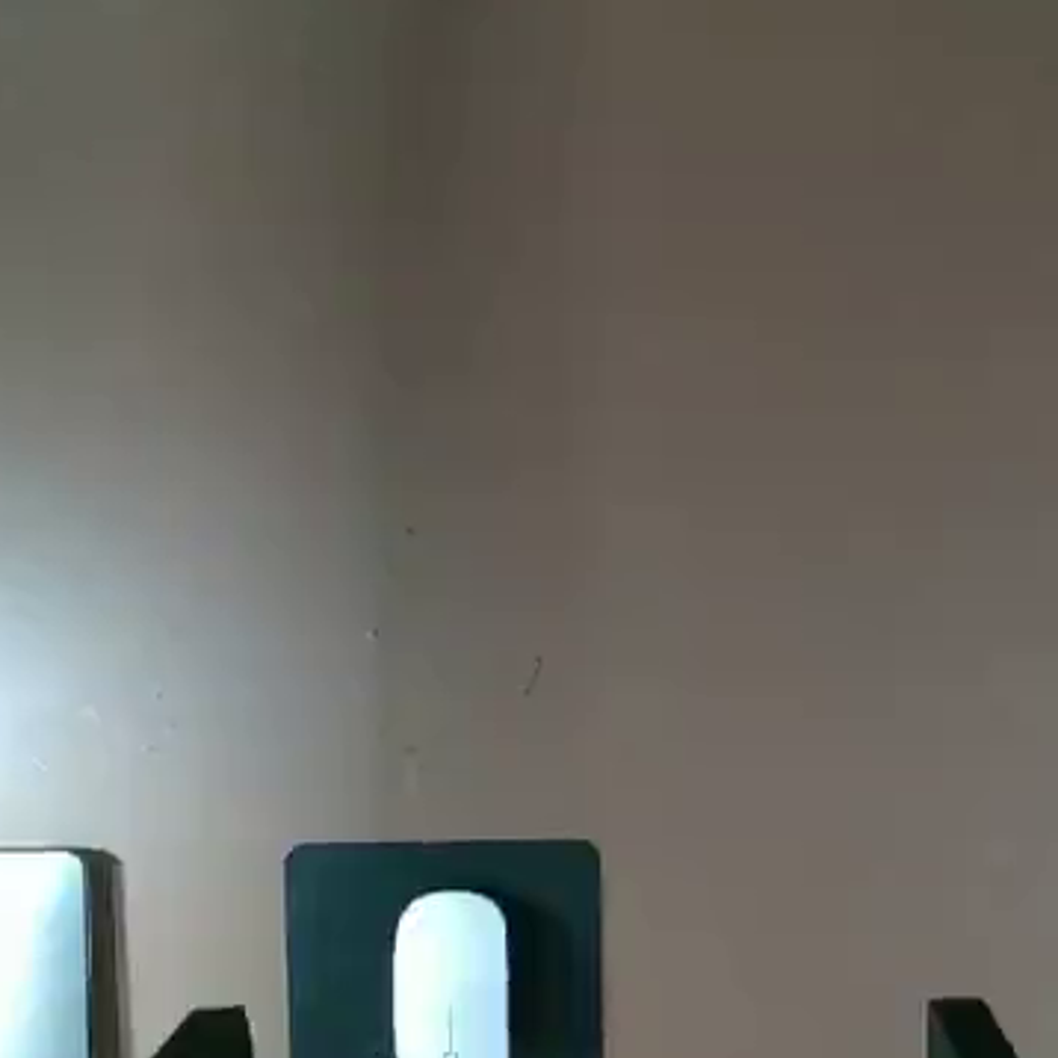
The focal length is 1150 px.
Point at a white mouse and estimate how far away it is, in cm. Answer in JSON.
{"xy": [453, 929], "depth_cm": 56.6}
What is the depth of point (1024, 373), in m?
0.586
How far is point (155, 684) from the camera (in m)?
0.586
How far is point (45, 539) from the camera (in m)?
0.582
